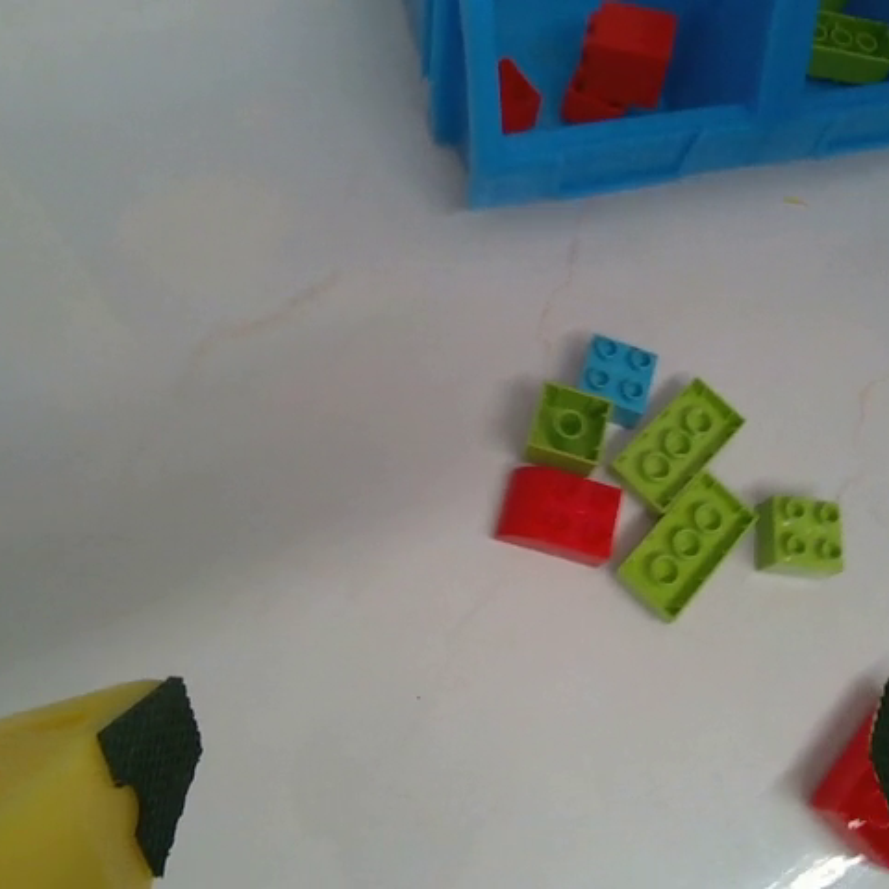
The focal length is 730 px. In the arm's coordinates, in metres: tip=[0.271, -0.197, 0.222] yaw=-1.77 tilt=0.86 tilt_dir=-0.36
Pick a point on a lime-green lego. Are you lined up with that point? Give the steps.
Lime-green lego: at (695, 536)
Going straight down, the gripper lands at: (439, 737)
Error right in the image ≈ 0.106 m
Error up in the image ≈ 0.080 m
Image right, in the arm's axes = (cos(yaw), sin(yaw)) = (cos(-1.77), sin(-1.77)) = (-0.198, -0.980)
Image up, in the arm's axes = (-sin(yaw), cos(yaw)) = (0.980, -0.198)
Move = error right * image right + error up * image up = 0.106 * (-0.198, -0.980) + 0.080 * (0.980, -0.198) = (0.057, -0.120) m
Goal = tip + move = (0.271, -0.197) + (0.057, -0.120) = (0.328, -0.317) m
Distance to move = sqrt(0.057^2 + (-0.120)^2) = 0.133 m
Lined up (within 0.02 m)? 0.133 >= 0.02, so no
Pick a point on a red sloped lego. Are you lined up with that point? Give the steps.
Red sloped lego: at (560, 513)
Going straight down, the gripper lands at: (439, 737)
Error right in the image ≈ 0.046 m
Error up in the image ≈ 0.086 m
Image right, in the arm's axes = (cos(yaw), sin(yaw)) = (cos(-1.77), sin(-1.77)) = (-0.198, -0.980)
Image up, in the arm's axes = (-sin(yaw), cos(yaw)) = (0.980, -0.198)
Move = error right * image right + error up * image up = 0.046 * (-0.198, -0.980) + 0.086 * (0.980, -0.198) = (0.075, -0.062) m
Goal = tip + move = (0.271, -0.197) + (0.075, -0.062) = (0.346, -0.259) m
Distance to move = sqrt(0.075^2 + (-0.062)^2) = 0.097 m
Lined up (within 0.02 m)? 0.097 >= 0.02, so no
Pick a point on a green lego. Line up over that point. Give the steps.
Green lego: at (799, 536)
Going straight down, the gripper lands at: (439, 737)
Error right in the image ≈ 0.149 m
Error up in the image ≈ 0.078 m
Image right, in the arm's axes = (cos(yaw), sin(yaw)) = (cos(-1.77), sin(-1.77)) = (-0.198, -0.980)
Image up, in the arm's axes = (-sin(yaw), cos(yaw)) = (0.980, -0.198)
Move = error right * image right + error up * image up = 0.149 * (-0.198, -0.980) + 0.078 * (0.980, -0.198) = (0.047, -0.161) m
Goal = tip + move = (0.271, -0.197) + (0.047, -0.161) = (0.318, -0.358) m
Distance to move = sqrt(0.047^2 + (-0.161)^2) = 0.168 m
Lined up already (within 0.02 m)? 0.168 >= 0.02, so no
